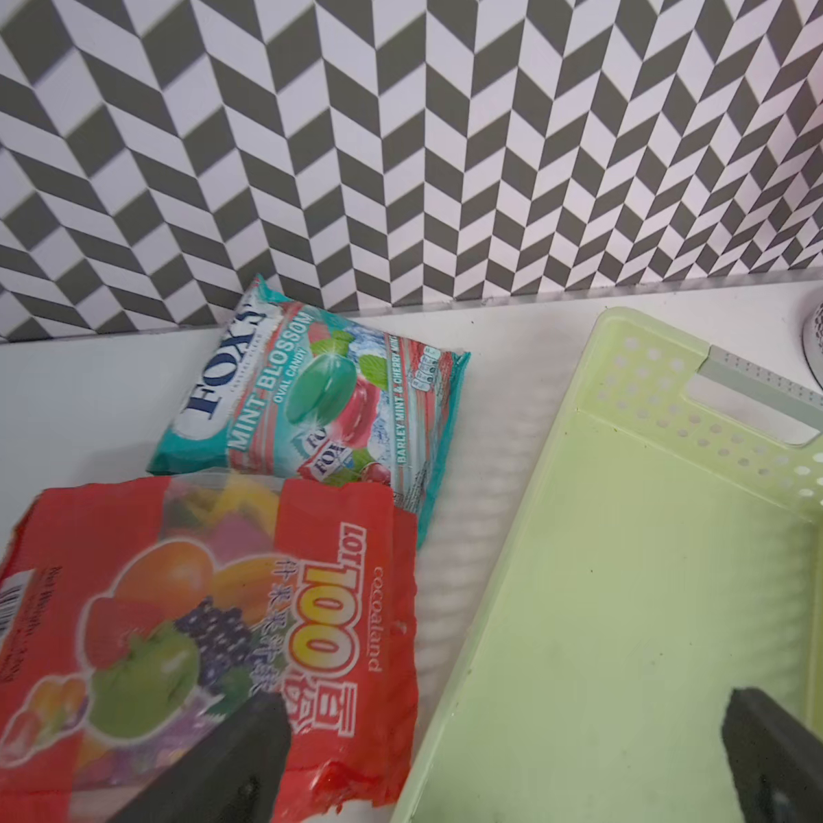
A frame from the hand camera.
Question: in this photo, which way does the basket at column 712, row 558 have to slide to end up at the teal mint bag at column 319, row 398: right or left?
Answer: Left.

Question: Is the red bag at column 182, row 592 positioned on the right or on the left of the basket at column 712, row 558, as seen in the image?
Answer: Left.

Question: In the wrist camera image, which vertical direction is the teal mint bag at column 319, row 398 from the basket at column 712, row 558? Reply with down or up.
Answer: Up.

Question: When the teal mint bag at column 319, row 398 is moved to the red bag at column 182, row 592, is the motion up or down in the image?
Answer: Down.

